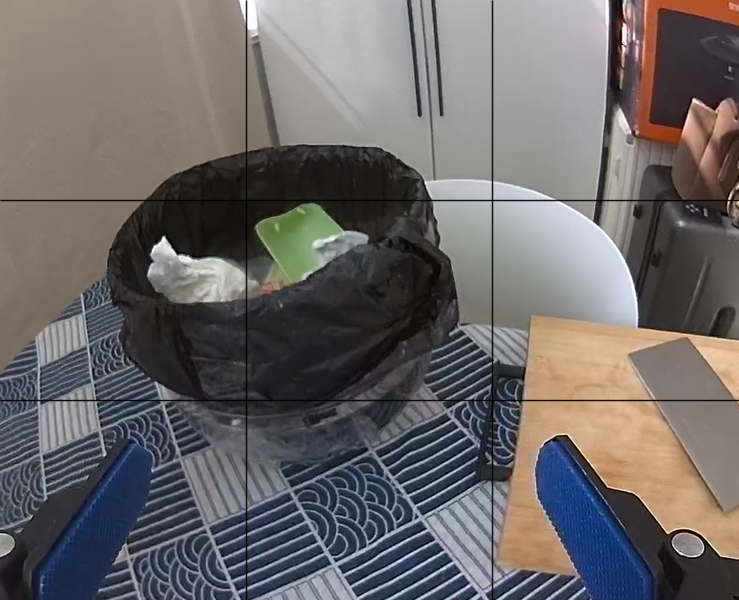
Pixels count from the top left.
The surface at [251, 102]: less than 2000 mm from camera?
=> yes
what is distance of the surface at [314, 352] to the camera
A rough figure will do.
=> It's roughly 271 mm from the lens.
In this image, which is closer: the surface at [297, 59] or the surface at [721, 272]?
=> Going with the surface at [721, 272].
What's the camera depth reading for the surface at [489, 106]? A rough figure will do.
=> Depth: 1264 mm.
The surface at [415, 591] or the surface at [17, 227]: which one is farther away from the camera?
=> the surface at [17, 227]
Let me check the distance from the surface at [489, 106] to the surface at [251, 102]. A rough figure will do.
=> 692 mm
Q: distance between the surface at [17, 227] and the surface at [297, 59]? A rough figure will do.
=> Approximately 962 mm.
